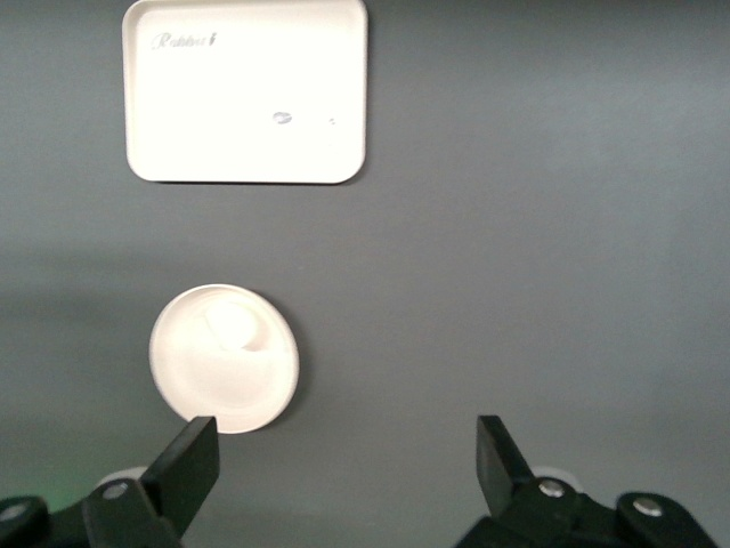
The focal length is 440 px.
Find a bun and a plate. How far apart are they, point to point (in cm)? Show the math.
Bun: at (234, 323), depth ≈ 57.4 cm
Plate: at (260, 394), depth ≈ 58.3 cm
Offset across the image ≈ 10.0 cm
Depth offset = 58.3 - 57.4 = 0.9 cm
Total distance = sqrt(offset across the image^2 + depth offset^2) = sqrt(10.0^2 + 0.9^2) = 10.0 cm
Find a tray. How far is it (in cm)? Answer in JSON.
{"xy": [245, 90], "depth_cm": 54.2}
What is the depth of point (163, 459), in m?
0.12
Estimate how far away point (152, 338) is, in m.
0.57
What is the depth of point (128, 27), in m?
0.55
